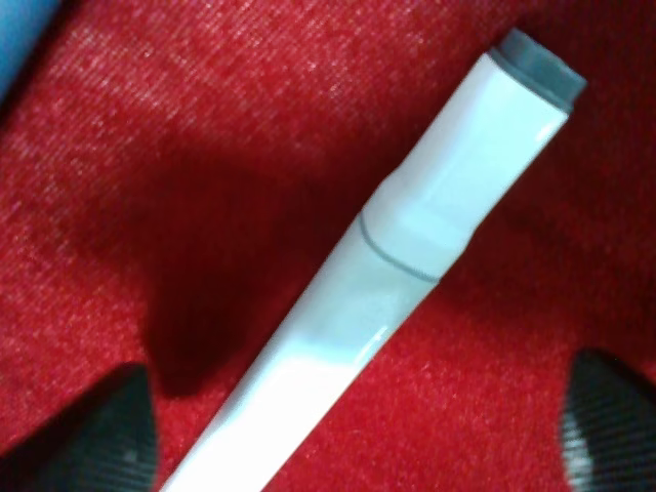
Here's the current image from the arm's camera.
Query: Looking at this photo, what's the depth of pixel (x=107, y=63), in metres?
Result: Relative to the camera, pixel (x=107, y=63) sits at a depth of 0.097 m.
Query: Which is the closer of the two, pixel (x=556, y=388) or pixel (x=476, y=103)?
Result: Checking pixel (x=556, y=388) against pixel (x=476, y=103), the one with less depth is pixel (x=476, y=103).
Query: Now determine: pixel (x=391, y=423) or pixel (x=425, y=271), which is farther from the camera?
Result: Measured from the camera, the farther of pixel (x=391, y=423) and pixel (x=425, y=271) is pixel (x=391, y=423).
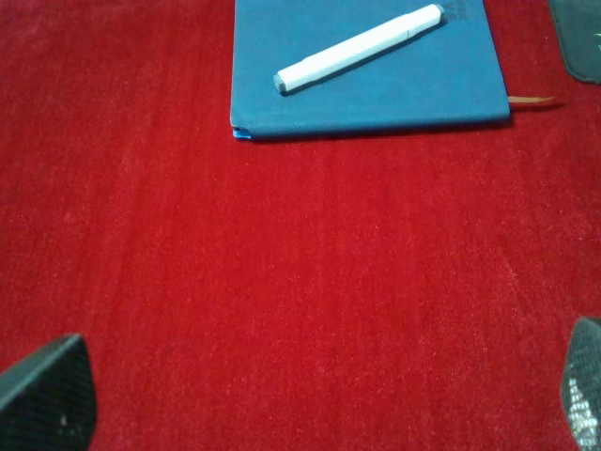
Query: Looking at this photo, what's the depth of pixel (x=210, y=220), in metres?
Result: Relative to the camera, pixel (x=210, y=220) sits at a depth of 0.409 m.
Query: Which is the closer of the two, pixel (x=232, y=13) or pixel (x=549, y=163)?
Result: Checking pixel (x=232, y=13) against pixel (x=549, y=163), the one with less depth is pixel (x=549, y=163).
